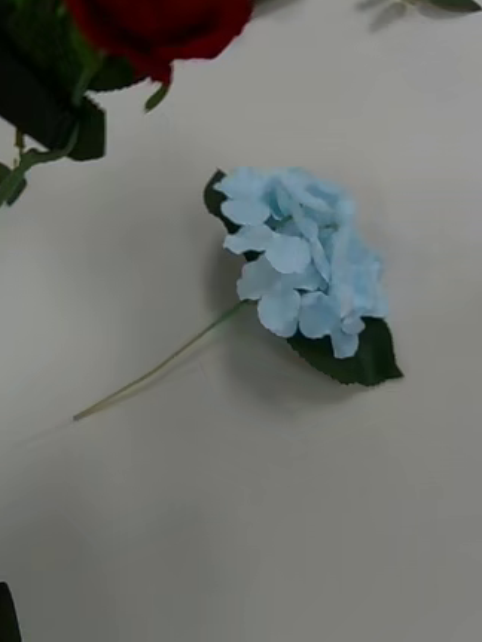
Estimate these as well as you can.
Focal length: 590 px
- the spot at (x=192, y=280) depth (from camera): 542 millimeters
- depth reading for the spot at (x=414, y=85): 596 millimeters
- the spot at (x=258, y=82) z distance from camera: 684 millimeters
